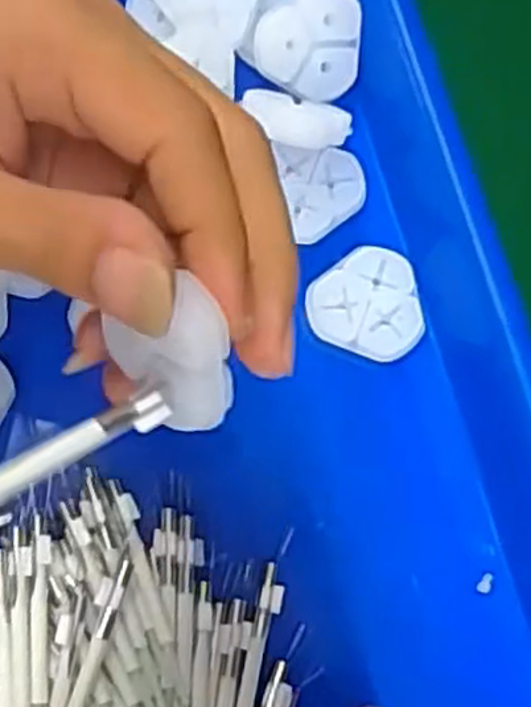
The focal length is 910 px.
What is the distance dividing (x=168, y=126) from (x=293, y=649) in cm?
16.7

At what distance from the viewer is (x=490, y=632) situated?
0.953 feet

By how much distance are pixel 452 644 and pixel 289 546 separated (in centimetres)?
5.9

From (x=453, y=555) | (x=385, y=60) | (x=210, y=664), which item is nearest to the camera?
(x=210, y=664)

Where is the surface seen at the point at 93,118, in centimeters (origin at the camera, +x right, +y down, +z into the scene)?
(-3.5, -4.7, 18.4)

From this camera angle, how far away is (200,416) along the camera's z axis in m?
0.199

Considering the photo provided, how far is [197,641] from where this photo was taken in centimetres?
26.6

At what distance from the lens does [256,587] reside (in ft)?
0.914

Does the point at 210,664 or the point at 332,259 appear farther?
the point at 332,259

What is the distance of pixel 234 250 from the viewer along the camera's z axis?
190 millimetres

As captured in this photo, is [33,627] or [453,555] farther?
[453,555]

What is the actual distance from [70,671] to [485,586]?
132 millimetres

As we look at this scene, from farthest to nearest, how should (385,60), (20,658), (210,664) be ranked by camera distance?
(385,60) → (210,664) → (20,658)

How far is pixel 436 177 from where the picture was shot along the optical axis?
33.3 cm

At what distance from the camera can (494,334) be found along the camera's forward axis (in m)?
0.323

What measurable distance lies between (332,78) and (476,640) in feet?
0.631

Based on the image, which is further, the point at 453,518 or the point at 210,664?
the point at 453,518

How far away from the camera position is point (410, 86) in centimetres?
33.3

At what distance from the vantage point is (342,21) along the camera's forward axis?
31.9 centimetres

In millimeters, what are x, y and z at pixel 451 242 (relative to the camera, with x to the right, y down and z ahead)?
(63, -38, 330)

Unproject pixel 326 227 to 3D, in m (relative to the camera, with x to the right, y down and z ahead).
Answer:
(0.020, -0.042, 0.315)

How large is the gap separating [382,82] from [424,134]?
2.4 cm

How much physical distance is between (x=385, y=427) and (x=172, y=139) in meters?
0.151
